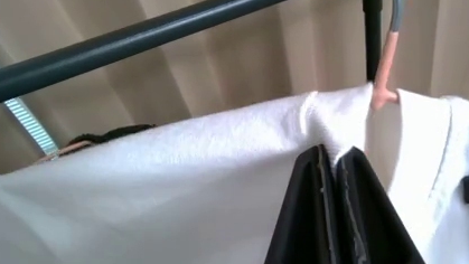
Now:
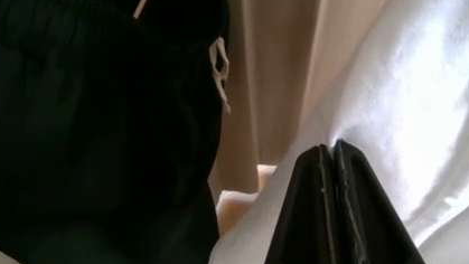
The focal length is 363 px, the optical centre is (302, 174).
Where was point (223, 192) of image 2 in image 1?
out of view
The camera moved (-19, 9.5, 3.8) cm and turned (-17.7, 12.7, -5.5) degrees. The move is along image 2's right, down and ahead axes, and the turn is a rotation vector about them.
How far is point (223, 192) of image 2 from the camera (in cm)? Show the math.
Match in image 1: out of view, so can't triangulate
Estimated depth: about 123.4 cm
